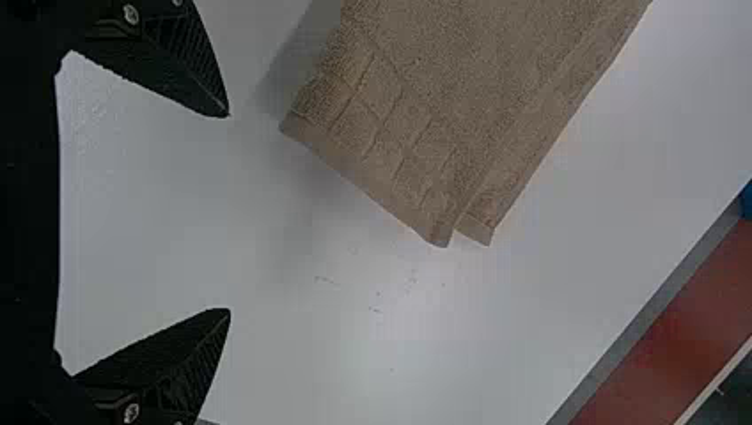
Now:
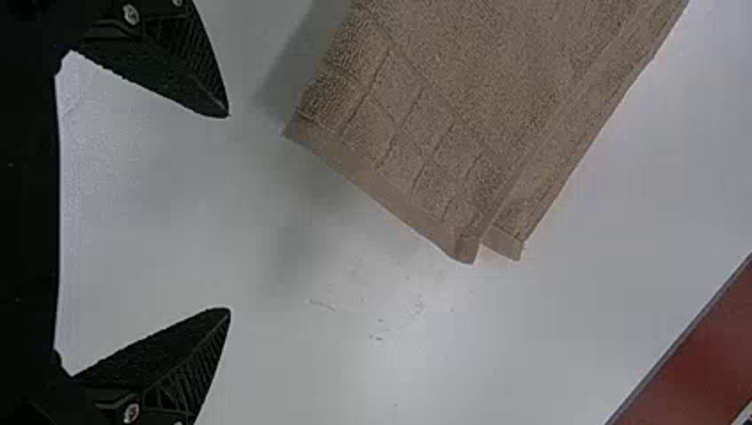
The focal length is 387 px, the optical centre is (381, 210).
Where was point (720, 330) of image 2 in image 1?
[686, 314]
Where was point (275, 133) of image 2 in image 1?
[273, 130]
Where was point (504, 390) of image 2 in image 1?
[476, 362]
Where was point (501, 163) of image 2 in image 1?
[473, 157]
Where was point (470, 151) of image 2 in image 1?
[446, 146]
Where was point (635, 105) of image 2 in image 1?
[595, 106]
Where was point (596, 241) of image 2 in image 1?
[560, 228]
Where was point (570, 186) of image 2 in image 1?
[536, 179]
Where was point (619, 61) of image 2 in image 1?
[581, 66]
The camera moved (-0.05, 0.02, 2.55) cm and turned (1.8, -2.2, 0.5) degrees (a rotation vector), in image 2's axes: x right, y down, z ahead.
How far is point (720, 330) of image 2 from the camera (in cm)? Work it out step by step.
Match in image 1: (686, 314)
Lens distortion: small
Corrected for the turn = (686, 314) rotated by (-1.8, 2.2, -0.5) degrees = (715, 328)
Shift in x = 715 - 720 = -5 px, too small to triangulate
Depth by eye ~ 180.2 cm
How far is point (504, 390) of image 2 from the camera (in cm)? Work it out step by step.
Match in image 1: (476, 362)
Lens distortion: small
Corrected for the turn = (476, 362) rotated by (-1.8, 2.2, -0.5) degrees = (495, 377)
Shift in y = 377 - 390 = -13 px
Pixels from centre = 377 - 210 = 167 px
Depth = (focal length * move down - pixels from centre * move ahead) / shift = (387 * 0.02 - 167 * 2.55) / (-13) = (7.74 - 425.85) / (-13) = -418.11 / (-13) = 32.2 cm
